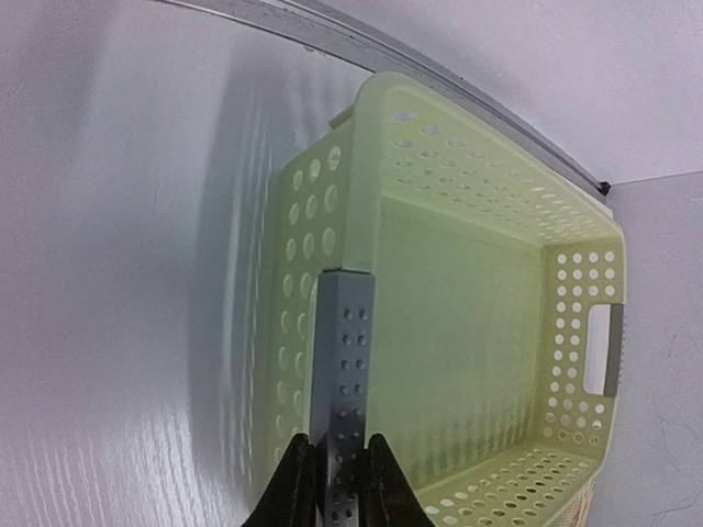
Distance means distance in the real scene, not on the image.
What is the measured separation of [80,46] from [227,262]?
0.393 ft

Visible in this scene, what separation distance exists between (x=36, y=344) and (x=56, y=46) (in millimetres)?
123

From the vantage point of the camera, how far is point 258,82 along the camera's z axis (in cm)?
16.9

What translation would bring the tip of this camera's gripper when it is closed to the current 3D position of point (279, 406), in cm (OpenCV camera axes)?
(-2.6, 1.1, 5.7)

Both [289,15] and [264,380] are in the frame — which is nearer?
[264,380]

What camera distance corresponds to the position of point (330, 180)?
113mm

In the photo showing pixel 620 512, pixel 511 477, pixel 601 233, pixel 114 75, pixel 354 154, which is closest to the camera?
pixel 354 154

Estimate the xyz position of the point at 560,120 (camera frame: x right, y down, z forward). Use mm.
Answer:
(253, -160, 366)

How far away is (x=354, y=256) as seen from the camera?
9.6 cm

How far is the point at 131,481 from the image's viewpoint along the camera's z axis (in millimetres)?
121

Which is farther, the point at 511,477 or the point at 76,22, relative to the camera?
the point at 511,477

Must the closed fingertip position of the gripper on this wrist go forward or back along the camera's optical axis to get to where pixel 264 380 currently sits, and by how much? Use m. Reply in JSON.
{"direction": "forward", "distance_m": 0.068}

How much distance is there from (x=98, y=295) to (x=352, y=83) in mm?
173

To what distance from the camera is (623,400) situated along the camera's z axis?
530 millimetres

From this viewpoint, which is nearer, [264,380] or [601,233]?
[264,380]

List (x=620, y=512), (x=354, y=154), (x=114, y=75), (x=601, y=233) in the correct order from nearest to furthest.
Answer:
1. (x=354, y=154)
2. (x=114, y=75)
3. (x=601, y=233)
4. (x=620, y=512)

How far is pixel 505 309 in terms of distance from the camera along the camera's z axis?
0.278m

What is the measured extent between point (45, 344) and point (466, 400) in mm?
251

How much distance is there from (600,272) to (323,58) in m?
0.275

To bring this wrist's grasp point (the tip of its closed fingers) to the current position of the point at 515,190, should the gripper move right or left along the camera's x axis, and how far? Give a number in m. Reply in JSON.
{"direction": "right", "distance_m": 0.101}

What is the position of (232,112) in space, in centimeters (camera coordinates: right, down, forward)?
(-5.1, -6.7, 16.0)

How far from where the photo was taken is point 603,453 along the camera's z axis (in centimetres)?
23.6

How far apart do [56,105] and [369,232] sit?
0.135m

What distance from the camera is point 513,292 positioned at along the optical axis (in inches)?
11.26

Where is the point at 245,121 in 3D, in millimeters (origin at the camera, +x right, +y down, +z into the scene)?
(-45, -64, 164)

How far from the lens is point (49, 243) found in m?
0.112

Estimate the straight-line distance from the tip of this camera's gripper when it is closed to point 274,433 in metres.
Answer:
0.073
